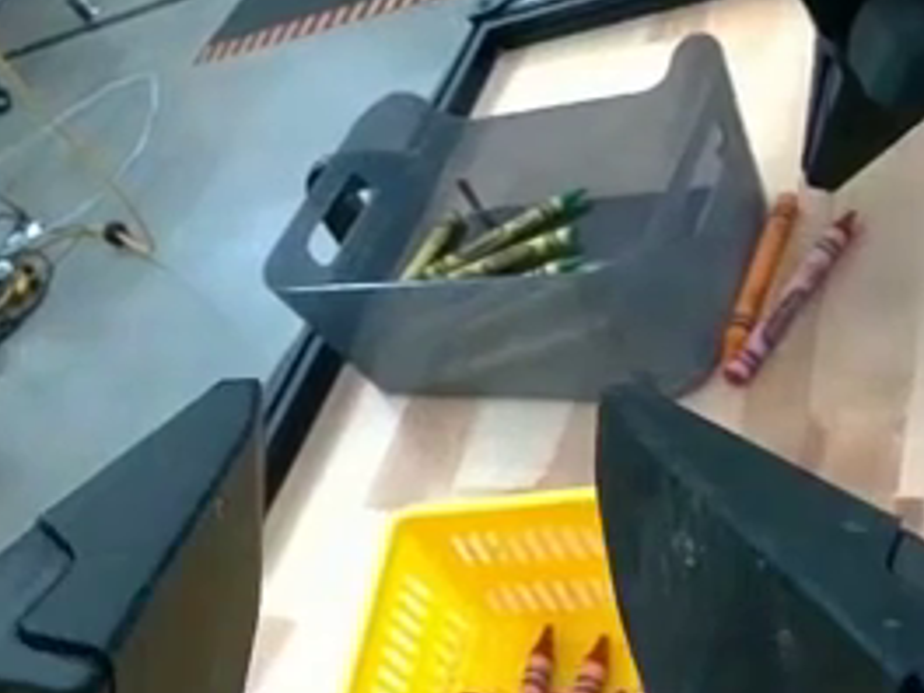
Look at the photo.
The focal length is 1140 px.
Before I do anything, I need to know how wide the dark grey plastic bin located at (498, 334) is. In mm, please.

213

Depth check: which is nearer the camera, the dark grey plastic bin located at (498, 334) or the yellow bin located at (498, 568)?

yellow bin

